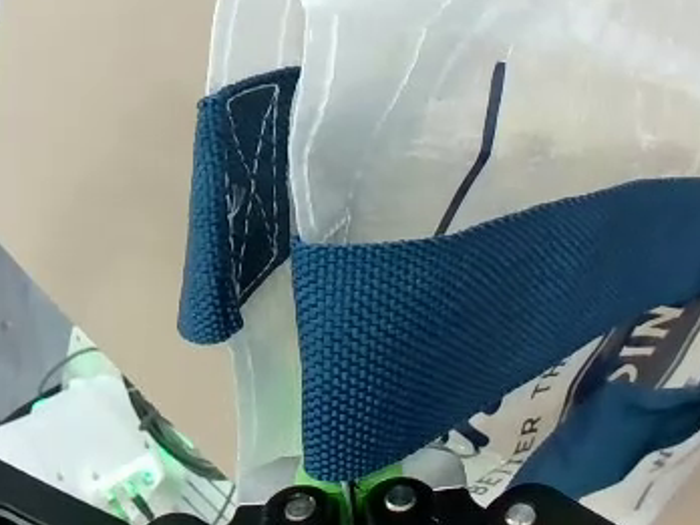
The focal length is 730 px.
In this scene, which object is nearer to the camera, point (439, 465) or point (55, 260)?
point (439, 465)

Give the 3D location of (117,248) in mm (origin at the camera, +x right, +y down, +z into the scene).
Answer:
(-191, -11, 581)

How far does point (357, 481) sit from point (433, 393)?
0.019 metres

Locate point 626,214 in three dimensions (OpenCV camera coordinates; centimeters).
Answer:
(5.2, -0.9, 13.0)

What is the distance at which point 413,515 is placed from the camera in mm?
102

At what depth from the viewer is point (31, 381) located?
2573 millimetres

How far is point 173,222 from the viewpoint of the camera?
1.747 feet

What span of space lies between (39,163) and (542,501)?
0.625 meters

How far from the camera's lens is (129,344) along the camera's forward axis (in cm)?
60.3

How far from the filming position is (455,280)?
0.340 feet

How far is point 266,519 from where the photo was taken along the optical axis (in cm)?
10.4

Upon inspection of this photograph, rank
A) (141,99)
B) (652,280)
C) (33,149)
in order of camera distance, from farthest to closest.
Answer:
1. (33,149)
2. (141,99)
3. (652,280)

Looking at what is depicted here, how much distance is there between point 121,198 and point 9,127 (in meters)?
0.185

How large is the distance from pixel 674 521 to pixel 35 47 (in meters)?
0.620

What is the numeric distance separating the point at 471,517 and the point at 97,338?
0.583 metres

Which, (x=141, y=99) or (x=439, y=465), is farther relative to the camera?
(x=141, y=99)

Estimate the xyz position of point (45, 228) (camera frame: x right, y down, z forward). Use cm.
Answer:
(-28.5, -3.0, 64.1)

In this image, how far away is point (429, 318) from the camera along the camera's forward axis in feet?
0.336

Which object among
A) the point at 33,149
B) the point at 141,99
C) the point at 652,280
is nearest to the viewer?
the point at 652,280

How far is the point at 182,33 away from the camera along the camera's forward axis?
486 millimetres

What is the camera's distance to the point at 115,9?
520mm

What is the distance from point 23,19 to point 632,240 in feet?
2.045
